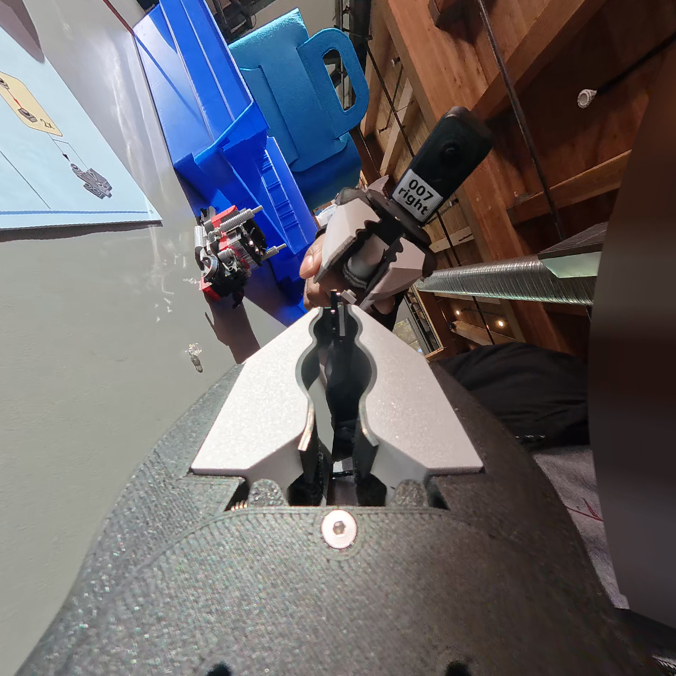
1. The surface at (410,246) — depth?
Around 215 mm.
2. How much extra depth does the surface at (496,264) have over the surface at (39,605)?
Around 3228 mm.
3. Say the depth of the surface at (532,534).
Around 53 mm.
